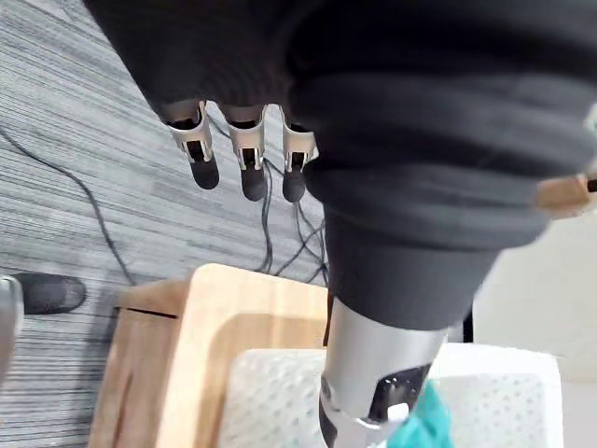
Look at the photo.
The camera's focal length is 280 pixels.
What is the distance between the stand at 215,327 and pixel 143,247, measured point to point? Roughly is fine.
19 in
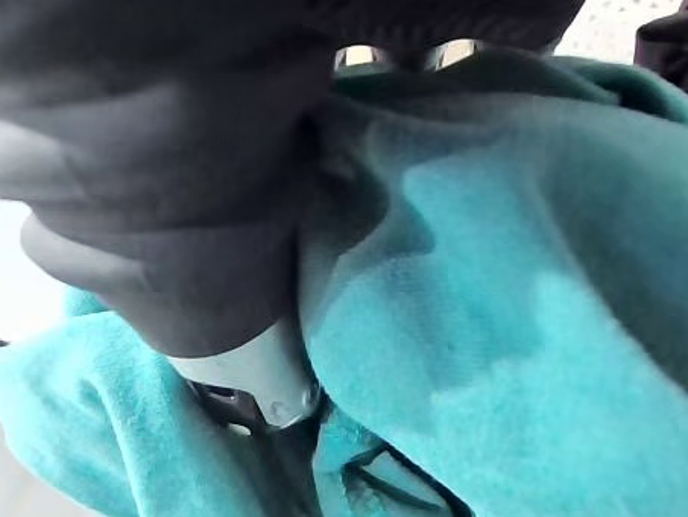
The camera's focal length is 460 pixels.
What is the distance between pixel 430,169 and pixel 508,350, measured point to point? Roughly is fine.
1 in
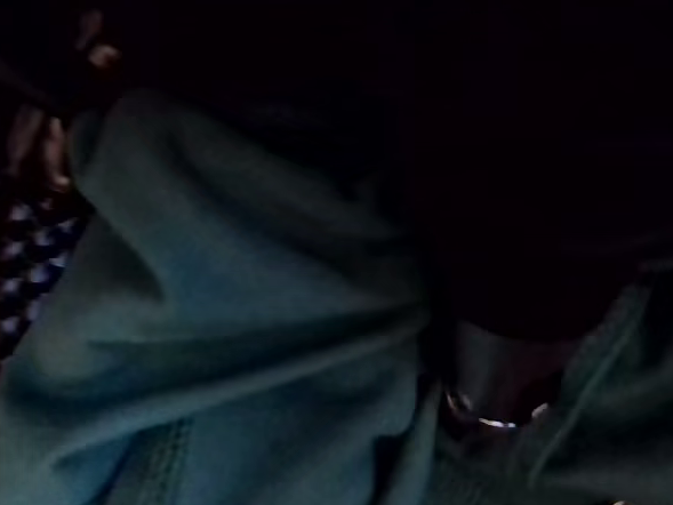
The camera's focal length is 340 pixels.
What is the distance between pixel 623,454 and pixel 509,478, measured point to point? Roughly is fine.
1 in
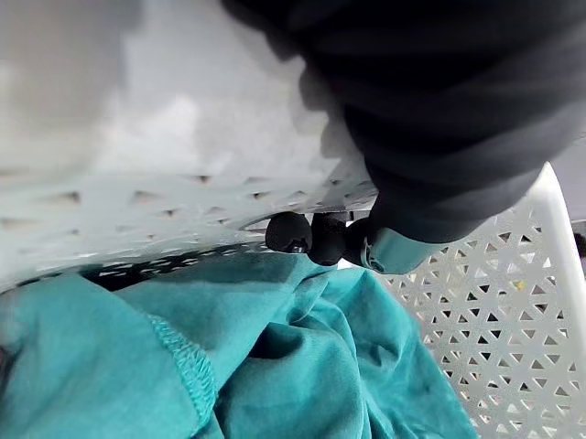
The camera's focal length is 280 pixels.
What is the distance between the teal garment at 276,366 and pixel 129,352, measured point to point? Roughly is fine.
2 in
